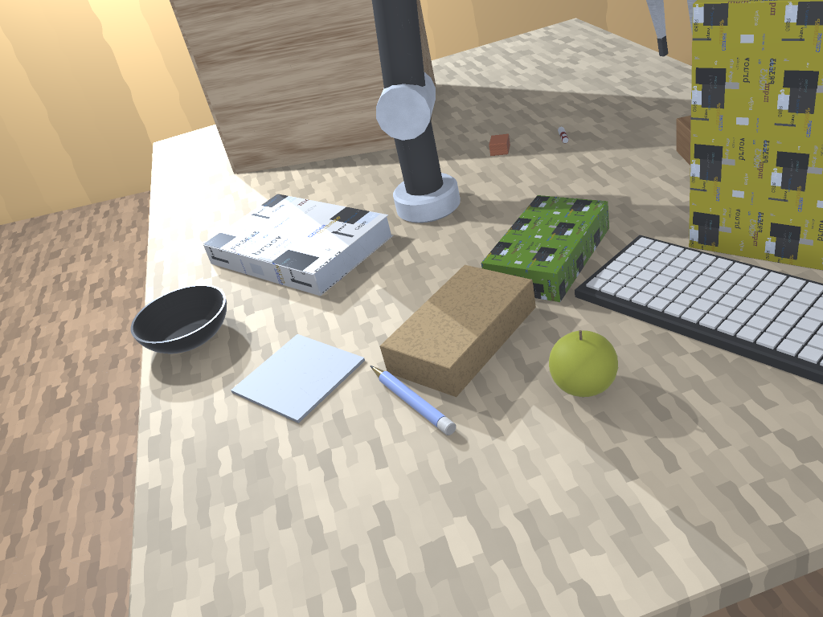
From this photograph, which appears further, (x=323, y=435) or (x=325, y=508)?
(x=323, y=435)

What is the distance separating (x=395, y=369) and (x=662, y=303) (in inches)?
11.27

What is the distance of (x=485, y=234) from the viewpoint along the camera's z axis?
0.98 m

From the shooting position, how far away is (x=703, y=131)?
77.2 cm

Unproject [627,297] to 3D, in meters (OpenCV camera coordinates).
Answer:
(0.229, -0.012, 0.782)

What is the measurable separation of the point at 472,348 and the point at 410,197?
1.192 feet

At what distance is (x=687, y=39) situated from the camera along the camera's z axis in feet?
10.35

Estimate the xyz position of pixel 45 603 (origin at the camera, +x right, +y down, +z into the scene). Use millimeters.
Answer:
(-768, 619, 1544)

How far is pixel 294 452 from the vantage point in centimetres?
71.8

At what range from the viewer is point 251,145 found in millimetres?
1297

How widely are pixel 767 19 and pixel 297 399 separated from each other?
583 mm

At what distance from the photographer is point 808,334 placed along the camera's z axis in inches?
26.88

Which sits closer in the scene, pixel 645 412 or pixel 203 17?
pixel 645 412

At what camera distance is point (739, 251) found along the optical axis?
2.708 ft

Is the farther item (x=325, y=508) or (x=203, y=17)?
(x=203, y=17)

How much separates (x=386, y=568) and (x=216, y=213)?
2.566ft

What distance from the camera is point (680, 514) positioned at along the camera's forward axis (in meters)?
0.57
